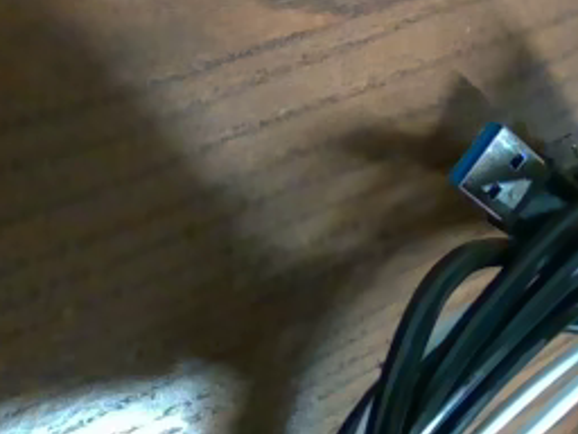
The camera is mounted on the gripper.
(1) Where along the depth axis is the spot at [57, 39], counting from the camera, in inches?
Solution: approximately 3.6 in
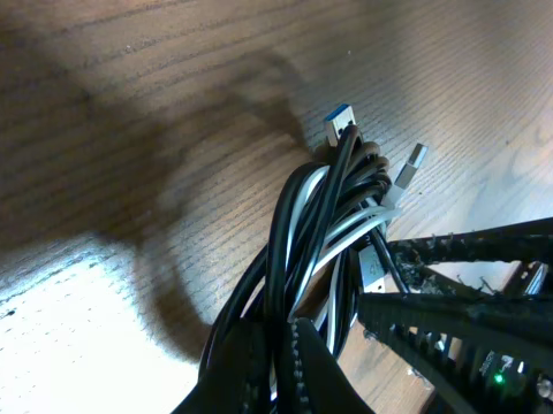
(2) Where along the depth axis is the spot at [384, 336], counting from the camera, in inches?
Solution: approximately 5.4 in
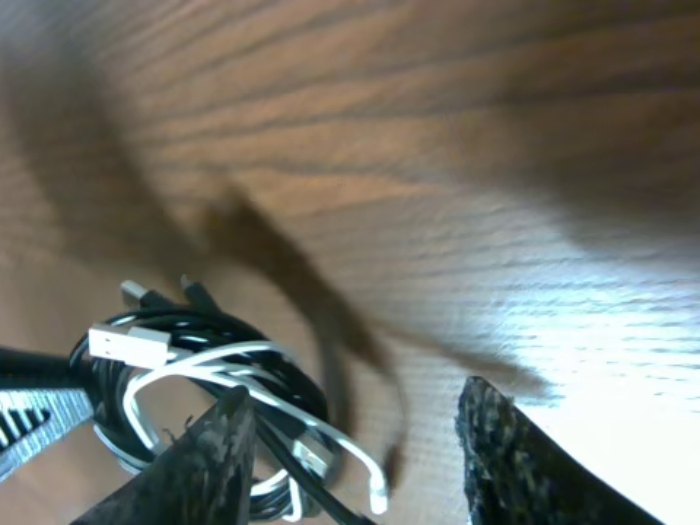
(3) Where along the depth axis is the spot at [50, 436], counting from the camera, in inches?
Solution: approximately 7.1 in
